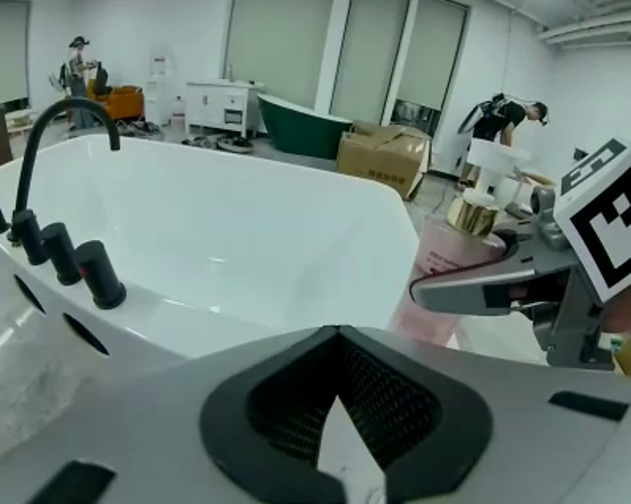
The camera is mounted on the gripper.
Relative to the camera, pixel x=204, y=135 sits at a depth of 3.1 metres.
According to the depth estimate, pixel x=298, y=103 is 3.2 metres from the camera.
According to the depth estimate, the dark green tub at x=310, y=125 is 2.7 metres from the camera.
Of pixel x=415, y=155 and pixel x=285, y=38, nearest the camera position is pixel x=415, y=155.
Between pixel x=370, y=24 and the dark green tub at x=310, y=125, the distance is 1.8 metres.
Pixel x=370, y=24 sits 2.3 metres from the camera.
